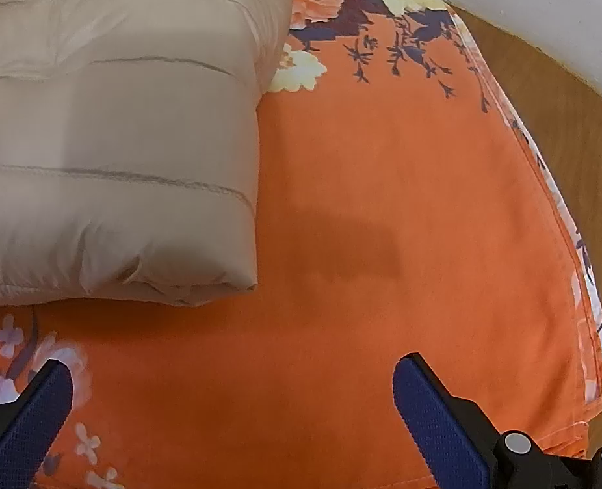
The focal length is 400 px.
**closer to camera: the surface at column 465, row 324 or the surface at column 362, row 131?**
The surface at column 465, row 324.

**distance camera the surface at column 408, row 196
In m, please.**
Approx. 0.241 m.

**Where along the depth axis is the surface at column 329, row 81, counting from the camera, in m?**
Approx. 0.284 m.

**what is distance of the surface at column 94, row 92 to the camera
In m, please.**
Approx. 0.140 m.

